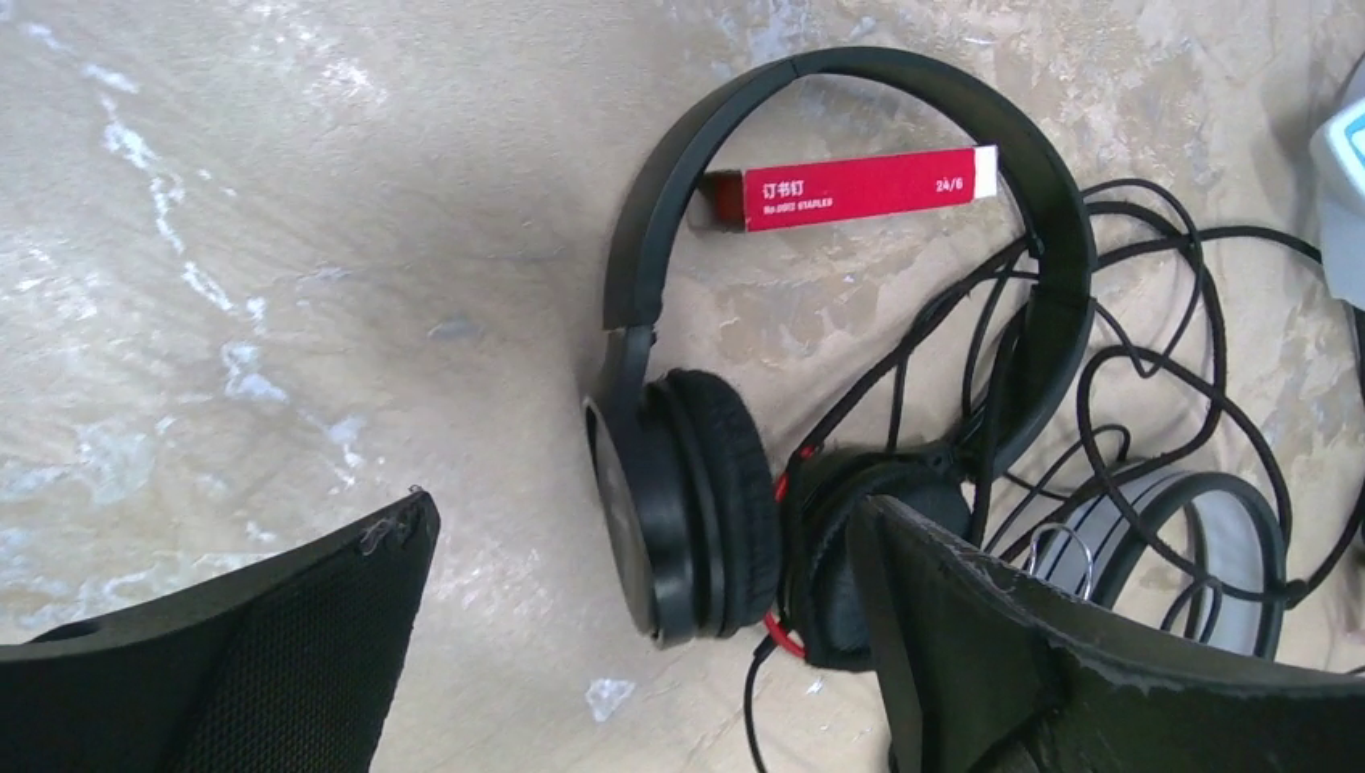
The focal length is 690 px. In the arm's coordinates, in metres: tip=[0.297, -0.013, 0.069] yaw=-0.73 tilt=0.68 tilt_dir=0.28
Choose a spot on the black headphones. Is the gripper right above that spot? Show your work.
Black headphones: at (699, 532)
Where the gripper would land: (647, 499)
Offset right in the image ≈ 0.010 m
Offset up in the image ≈ -0.008 m
Image right, in the arm's axes = (cos(yaw), sin(yaw)) = (cos(-0.73), sin(-0.73)) = (0.745, -0.667)
Image up, in the arm's axes = (-sin(yaw), cos(yaw)) = (0.667, 0.745)
Move = offset right · image right + offset up · image up = 0.010 · (0.745, -0.667) + (-0.008) · (0.667, 0.745) = (0.002, -0.013) m
Target = tip + move = (0.297, -0.013) + (0.002, -0.013) = (0.299, -0.026) m
Length of the move = √(0.002² + (-0.013)²) = 0.013 m
Lined up (within 0.02 m)? 0.013 < 0.02, so yes
